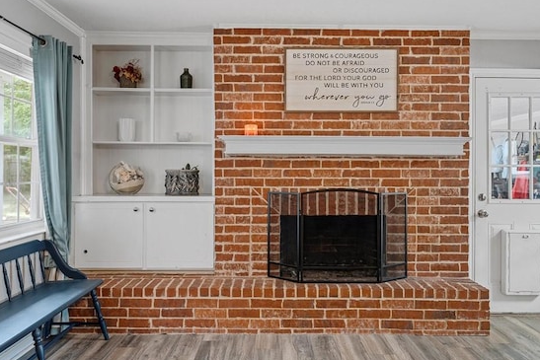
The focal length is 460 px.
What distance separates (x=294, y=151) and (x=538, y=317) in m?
2.47

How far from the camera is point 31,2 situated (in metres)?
3.08

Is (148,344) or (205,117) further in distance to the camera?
(205,117)

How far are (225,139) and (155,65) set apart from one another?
111 cm

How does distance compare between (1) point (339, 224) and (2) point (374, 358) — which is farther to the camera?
(1) point (339, 224)

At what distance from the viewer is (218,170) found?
376 cm

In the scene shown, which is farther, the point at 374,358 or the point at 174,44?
the point at 174,44

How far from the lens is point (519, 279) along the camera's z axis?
12.7 ft

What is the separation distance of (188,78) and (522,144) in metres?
2.89

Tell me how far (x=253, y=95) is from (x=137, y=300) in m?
1.81

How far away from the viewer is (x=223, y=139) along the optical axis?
11.8 ft

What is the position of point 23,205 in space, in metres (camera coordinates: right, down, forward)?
(-1.72, 0.18, 3.26)

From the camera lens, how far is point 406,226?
3.69 meters

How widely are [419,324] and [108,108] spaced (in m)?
3.14

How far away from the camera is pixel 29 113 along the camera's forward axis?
10.9 ft

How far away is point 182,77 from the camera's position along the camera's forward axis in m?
3.94

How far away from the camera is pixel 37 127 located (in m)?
3.27

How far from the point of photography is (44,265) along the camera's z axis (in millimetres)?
3256

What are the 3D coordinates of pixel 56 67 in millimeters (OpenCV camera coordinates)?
(-1496, -790, 3266)

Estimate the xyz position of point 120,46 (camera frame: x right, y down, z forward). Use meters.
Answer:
(-1.27, -1.14, 3.97)

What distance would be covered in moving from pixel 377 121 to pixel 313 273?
1.32 m
